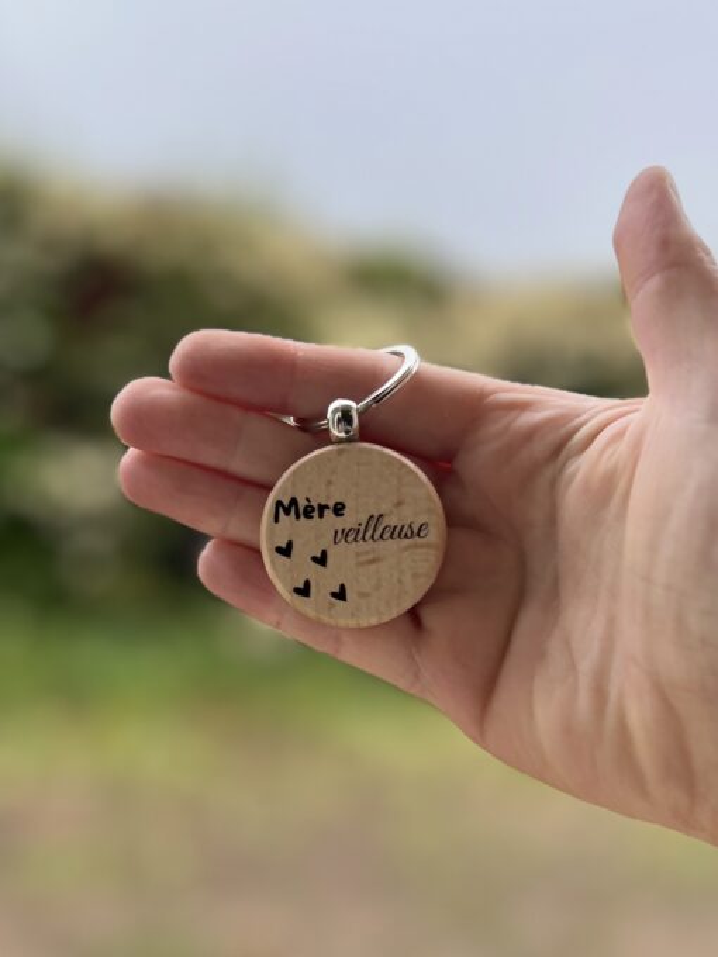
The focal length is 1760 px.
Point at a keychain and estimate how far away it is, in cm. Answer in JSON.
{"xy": [354, 521], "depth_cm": 37.3}
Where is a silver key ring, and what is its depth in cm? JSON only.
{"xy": [372, 397], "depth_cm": 37.2}
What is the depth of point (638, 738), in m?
0.35
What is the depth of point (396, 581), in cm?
36.8
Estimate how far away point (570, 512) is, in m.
0.36
